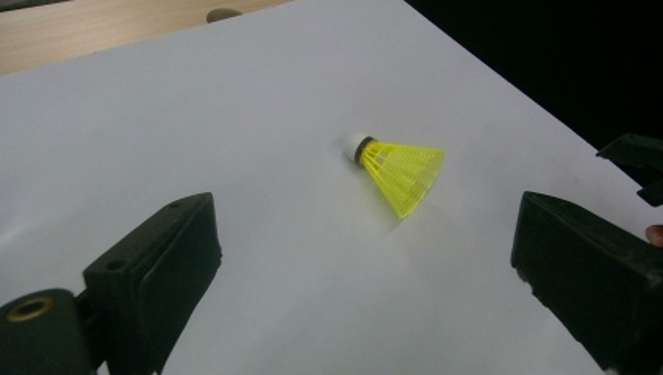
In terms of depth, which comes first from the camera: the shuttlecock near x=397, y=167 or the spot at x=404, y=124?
the shuttlecock near x=397, y=167
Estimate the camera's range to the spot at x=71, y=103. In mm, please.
258 mm
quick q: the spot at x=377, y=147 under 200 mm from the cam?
no
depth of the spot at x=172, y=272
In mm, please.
72 mm
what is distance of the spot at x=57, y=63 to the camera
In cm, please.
27.3 cm
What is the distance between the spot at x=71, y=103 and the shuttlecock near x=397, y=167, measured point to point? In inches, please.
10.1 in
